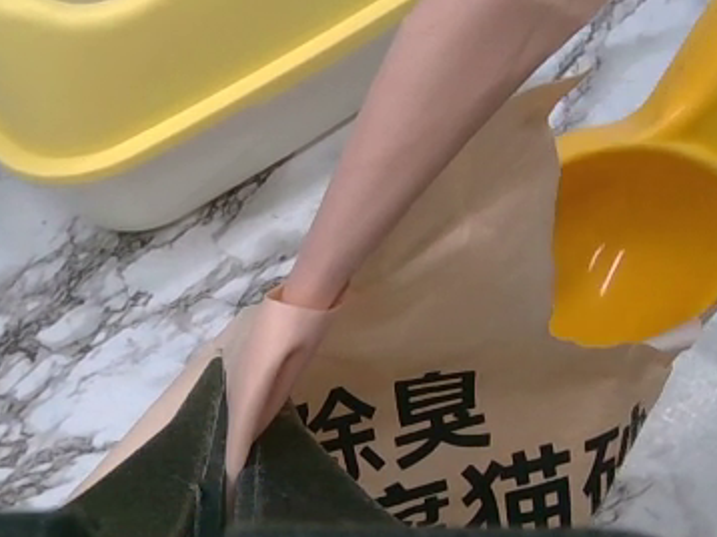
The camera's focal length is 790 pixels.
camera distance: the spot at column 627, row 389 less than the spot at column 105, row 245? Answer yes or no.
Yes.

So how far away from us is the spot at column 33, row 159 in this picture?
38.8 cm.

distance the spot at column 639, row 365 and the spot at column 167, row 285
30.7 cm.

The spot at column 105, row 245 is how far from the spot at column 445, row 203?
37.1 cm.

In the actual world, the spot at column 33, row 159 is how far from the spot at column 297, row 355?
33.1 cm.

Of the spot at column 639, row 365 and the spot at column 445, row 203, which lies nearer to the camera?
The spot at column 445, row 203.

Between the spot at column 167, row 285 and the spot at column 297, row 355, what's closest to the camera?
The spot at column 297, row 355.

